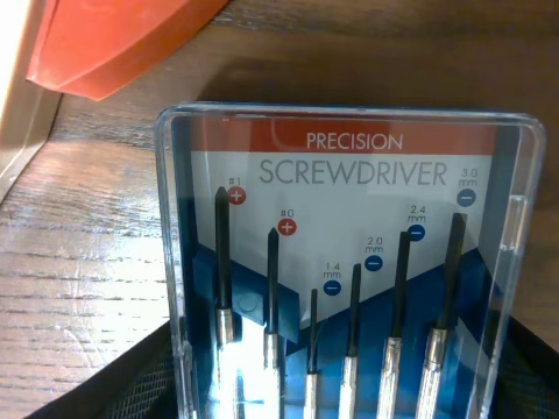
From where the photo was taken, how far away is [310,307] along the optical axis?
72 mm

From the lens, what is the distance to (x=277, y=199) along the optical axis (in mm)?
68

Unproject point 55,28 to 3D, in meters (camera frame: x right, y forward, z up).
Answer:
(-0.039, 0.068, 0.032)

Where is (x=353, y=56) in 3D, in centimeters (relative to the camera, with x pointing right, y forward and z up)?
(1.6, 7.9, 3.2)

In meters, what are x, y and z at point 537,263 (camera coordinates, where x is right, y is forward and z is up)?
(0.065, 0.090, -0.014)

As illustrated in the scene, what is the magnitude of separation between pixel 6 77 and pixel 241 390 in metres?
0.07

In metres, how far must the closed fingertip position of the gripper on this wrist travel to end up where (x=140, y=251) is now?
0.05

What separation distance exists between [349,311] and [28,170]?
0.260 feet

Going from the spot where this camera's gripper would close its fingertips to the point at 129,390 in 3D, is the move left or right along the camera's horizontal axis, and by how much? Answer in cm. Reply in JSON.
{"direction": "left", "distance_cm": 3.2}

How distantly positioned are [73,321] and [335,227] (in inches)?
3.02

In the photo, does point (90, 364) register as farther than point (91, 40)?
Yes

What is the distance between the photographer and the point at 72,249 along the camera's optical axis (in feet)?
0.32

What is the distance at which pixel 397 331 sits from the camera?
2.84 inches

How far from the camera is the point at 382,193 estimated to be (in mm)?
67

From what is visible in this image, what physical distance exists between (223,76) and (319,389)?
68mm

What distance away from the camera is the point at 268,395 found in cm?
7.6

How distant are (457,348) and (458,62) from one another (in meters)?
0.06

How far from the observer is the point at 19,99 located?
0.07 meters

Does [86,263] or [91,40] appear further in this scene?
[86,263]

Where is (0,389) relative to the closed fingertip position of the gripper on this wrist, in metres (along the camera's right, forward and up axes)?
(-0.084, 0.015, -0.016)

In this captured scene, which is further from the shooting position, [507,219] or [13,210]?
[13,210]

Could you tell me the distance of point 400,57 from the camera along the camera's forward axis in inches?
3.07

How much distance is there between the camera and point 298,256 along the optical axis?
70mm
